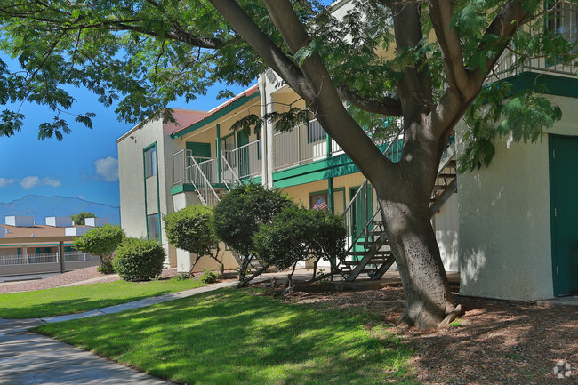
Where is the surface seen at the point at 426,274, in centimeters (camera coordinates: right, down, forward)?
(179, 107, 683)

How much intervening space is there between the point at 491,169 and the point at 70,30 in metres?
8.91

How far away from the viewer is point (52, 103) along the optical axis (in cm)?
1109

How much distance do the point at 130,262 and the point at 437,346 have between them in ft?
44.6

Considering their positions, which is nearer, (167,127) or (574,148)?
(574,148)

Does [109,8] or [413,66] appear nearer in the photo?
[413,66]

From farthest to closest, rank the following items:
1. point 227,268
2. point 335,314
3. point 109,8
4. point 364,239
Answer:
1. point 227,268
2. point 364,239
3. point 109,8
4. point 335,314

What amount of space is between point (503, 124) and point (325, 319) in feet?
13.1

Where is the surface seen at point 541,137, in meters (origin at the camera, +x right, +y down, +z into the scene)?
(3.58, -0.78, 7.42)

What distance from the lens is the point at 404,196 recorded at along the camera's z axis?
6.89 meters

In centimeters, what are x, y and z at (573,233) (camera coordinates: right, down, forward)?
(442, 63, 813)

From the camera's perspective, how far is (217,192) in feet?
65.0

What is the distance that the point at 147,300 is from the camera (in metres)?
12.9

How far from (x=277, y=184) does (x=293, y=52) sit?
1072cm

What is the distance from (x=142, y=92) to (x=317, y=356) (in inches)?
290

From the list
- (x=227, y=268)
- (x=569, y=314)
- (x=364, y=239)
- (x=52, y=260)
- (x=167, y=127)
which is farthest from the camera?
(x=52, y=260)

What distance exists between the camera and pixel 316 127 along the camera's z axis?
17016 millimetres

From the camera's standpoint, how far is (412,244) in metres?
6.86

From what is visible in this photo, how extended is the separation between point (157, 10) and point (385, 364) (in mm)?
8168

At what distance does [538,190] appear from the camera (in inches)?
304

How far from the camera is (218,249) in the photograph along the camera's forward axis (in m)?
15.9

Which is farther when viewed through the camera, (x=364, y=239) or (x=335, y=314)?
(x=364, y=239)

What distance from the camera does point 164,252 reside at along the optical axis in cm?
1827
